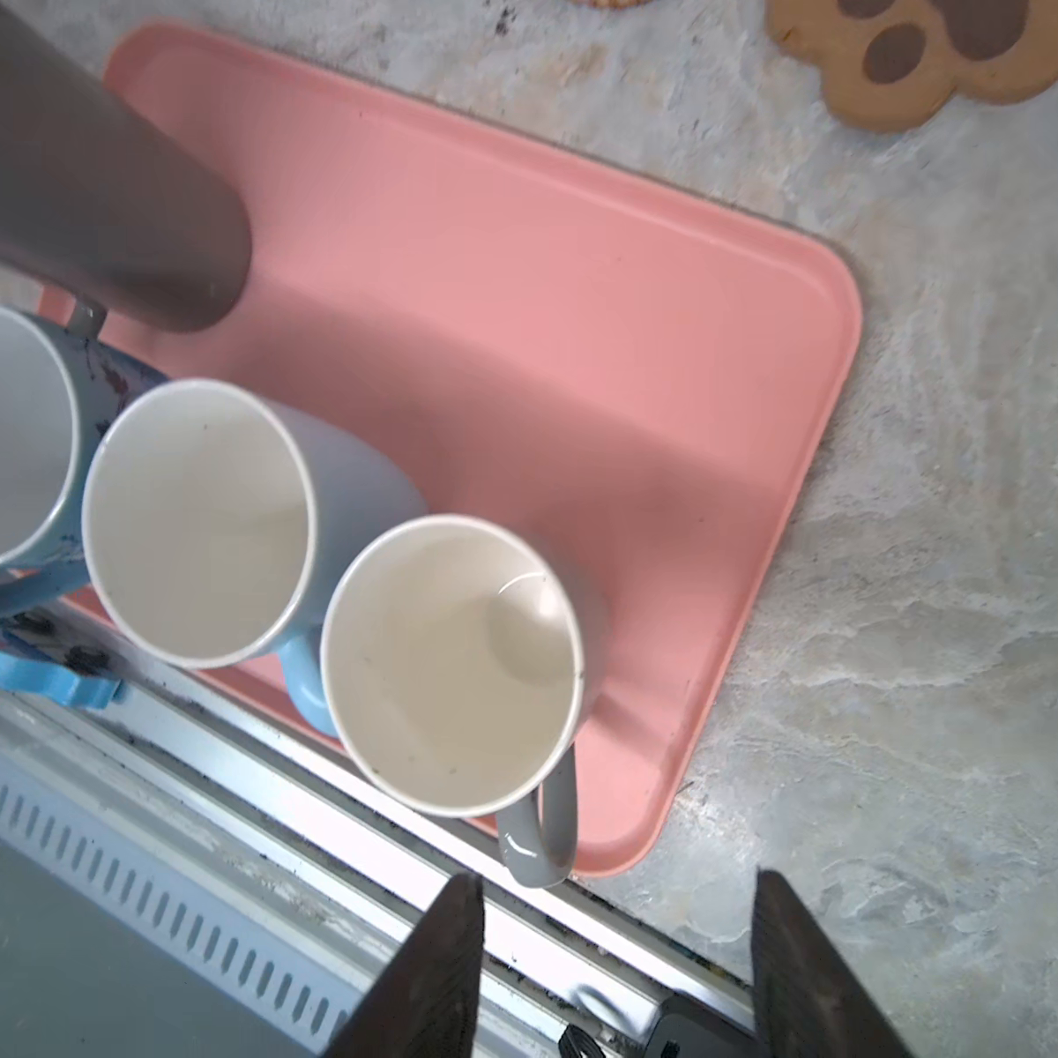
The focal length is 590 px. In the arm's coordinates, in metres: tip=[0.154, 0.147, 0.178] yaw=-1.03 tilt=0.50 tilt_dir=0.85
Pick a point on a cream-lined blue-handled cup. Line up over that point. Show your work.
Cream-lined blue-handled cup: at (8, 394)
Going straight down, the gripper lands at: (674, 687)
Gap right in the image ≈ -0.242 m
Gap up in the image ≈ 0.108 m
Image right, in the arm's axes = (cos(yaw), sin(yaw)) = (cos(-1.03), sin(-1.03)) = (0.515, -0.857)
Image up, in the arm's axes = (-sin(yaw), cos(yaw)) = (0.857, 0.515)
Move = gap right × image right + gap up × image up = -0.242 × (0.515, -0.857) + 0.108 × (0.857, 0.515) = (-0.032, 0.263) m
Target = tip + move = (0.154, 0.147) + (-0.032, 0.263) = (0.122, 0.410) m
Length of the move = √((-0.032)² + 0.263²) = 0.265 m
Lined up before moving (within 0.02 m)? 0.265 ≥ 0.02, so no
